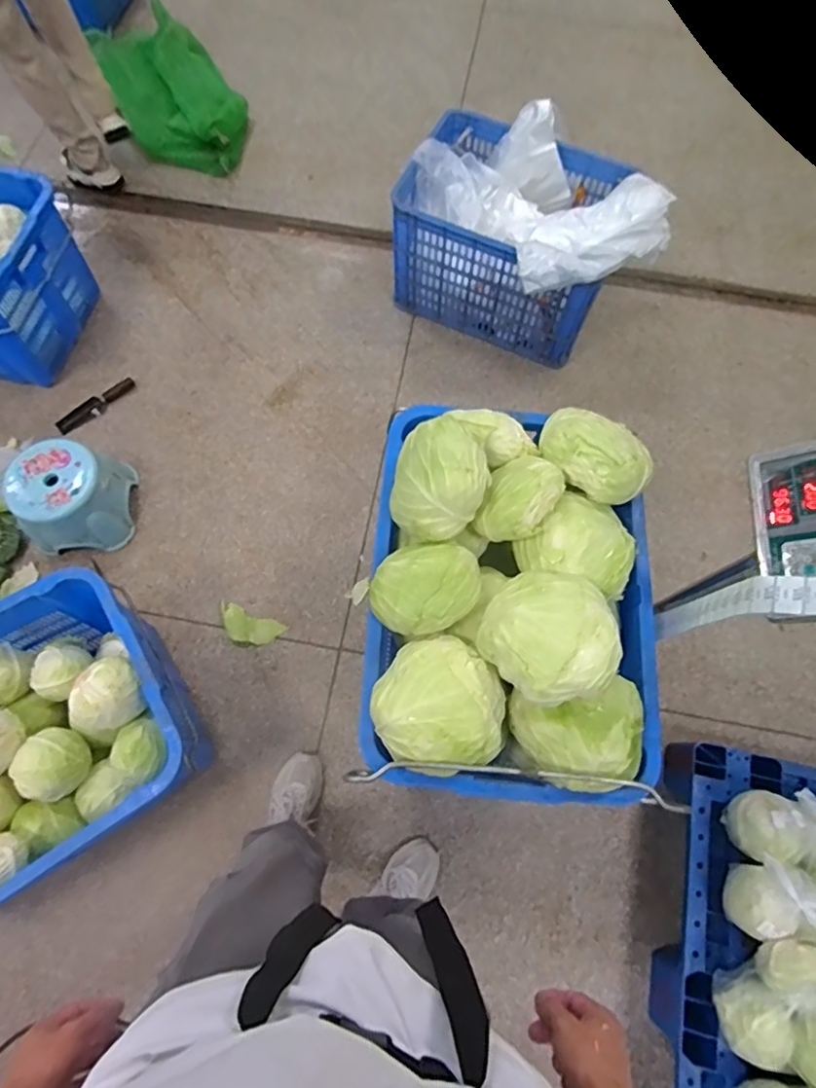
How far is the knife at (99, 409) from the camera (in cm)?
163.6
